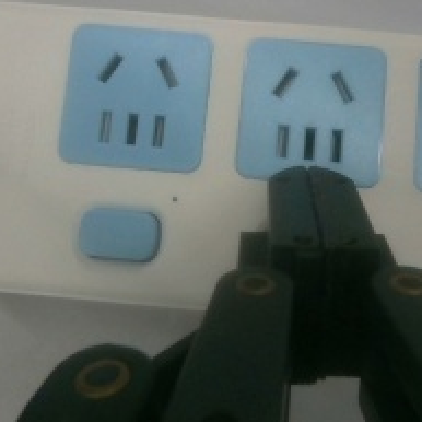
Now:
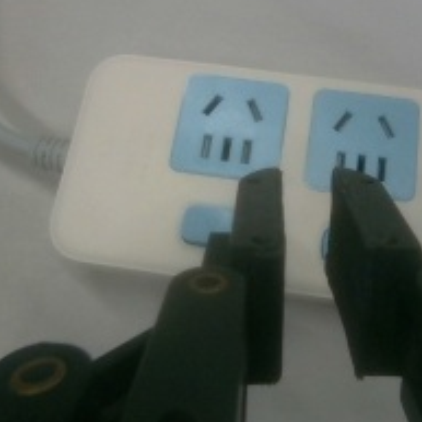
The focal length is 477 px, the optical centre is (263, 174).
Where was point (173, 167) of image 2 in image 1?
[64, 157]
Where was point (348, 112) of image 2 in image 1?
[292, 69]
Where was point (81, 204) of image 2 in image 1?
out of view
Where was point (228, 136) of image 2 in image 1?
[134, 111]
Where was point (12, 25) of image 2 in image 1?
out of view
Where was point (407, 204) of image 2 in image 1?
[370, 191]
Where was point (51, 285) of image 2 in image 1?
out of view
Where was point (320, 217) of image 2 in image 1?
[258, 214]
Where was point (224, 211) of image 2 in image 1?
[132, 213]
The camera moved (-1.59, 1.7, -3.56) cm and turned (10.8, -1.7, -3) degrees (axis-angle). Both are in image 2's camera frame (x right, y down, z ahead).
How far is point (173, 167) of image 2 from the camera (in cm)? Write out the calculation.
Same point in image 1: (64, 157)
Lens distortion: small
Without the rotation = (64, 157) rotated by (-10.8, 1.7, 3) degrees = (78, 237)
Parallax in x = 78 - 173 = -95 px
Pixels from centre = 78 - 263 = -185 px
Depth = (focal length · move right - pixels from centre · move ahead) / parallax = (477 · (-1.59) - (-185) · (-3.56)) / (-95) = (-758.43 - 658.6) / (-95) = -1417.03 / (-95) = 14.9 cm
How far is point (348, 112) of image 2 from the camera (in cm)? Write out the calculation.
Same point in image 1: (292, 69)
Lens distortion: small
Without the rotation = (292, 69) rotated by (-10.8, 1.7, 3) degrees = (308, 162)
Parallax in y = 162 - 112 = 50 px
Pixels from centre = 162 - 174 = -12 px
Depth = (focal length · move down - pixels from centre · move ahead) / parallax = (477 · 1.7 - (-12) · (-3.56)) / 50 = (810.9 - 42.72) / 50 = 768.18 / 50 = 15.4 cm
